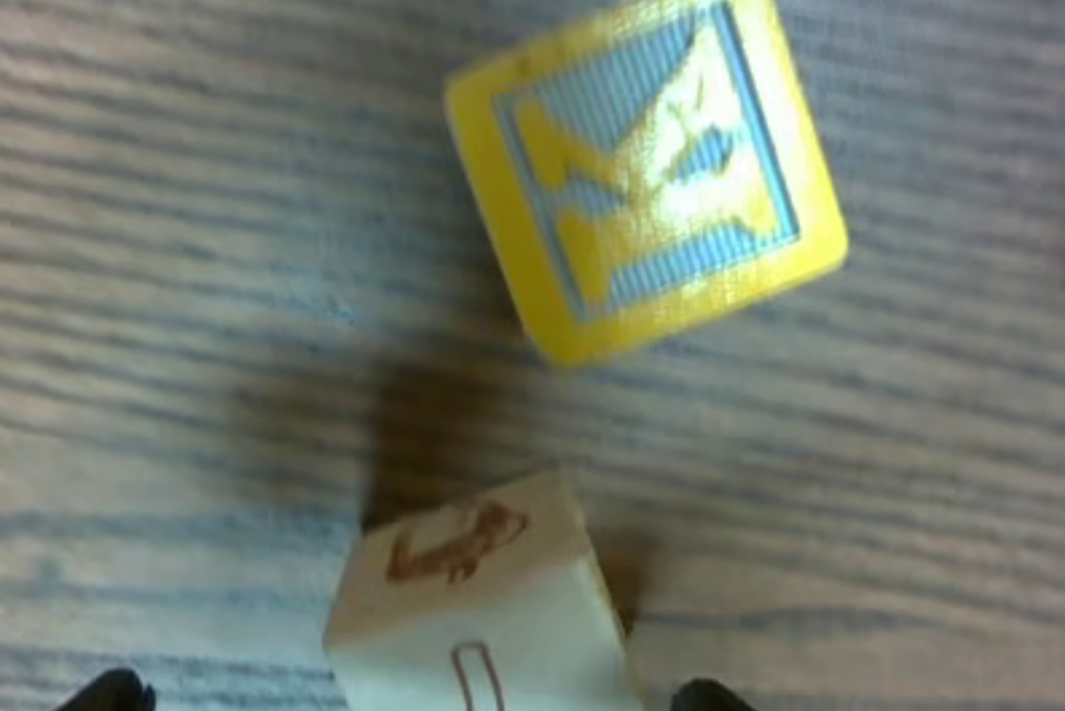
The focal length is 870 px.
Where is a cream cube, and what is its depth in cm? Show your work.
Location: (473, 631)
Edge pixels: (352, 710), (614, 621)
Span in the image = sqrt((614 - 352)^2 + (710 - 621)^2) = 277 px
Physical span ≈ 3.0 cm
Distance = focal length * physical span / span in the image = 870 * 3.0 / 277 = 9.4 cm
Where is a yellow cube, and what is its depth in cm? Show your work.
Location: (634, 132)
Edge pixels: (488, 224), (805, 105)
Span in the image = sqrt((805 - 488)^2 + (224 - 105)^2) = 339 px
Physical span ≈ 3.0 cm
Distance = focal length * physical span / span in the image = 870 * 3.0 / 339 = 7.7 cm
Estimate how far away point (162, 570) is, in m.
0.125
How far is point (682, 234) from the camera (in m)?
0.081
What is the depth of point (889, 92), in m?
0.105
